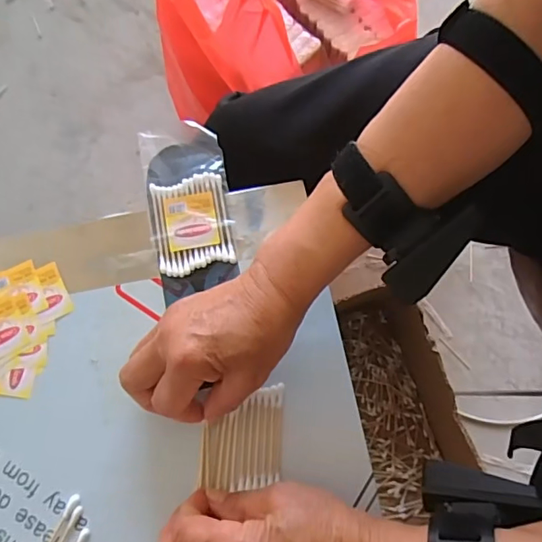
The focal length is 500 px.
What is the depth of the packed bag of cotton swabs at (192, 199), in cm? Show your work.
Opposite edges: (182, 121), (204, 268)
Physical size ≈ 11.9 cm
Size in pixels = √((204 − 182)² + (268 − 121)²) = 149 px
Distance from the camera = focal length × physical size / size in pixels = 500 × 11.9 / 149 = 39.9 cm
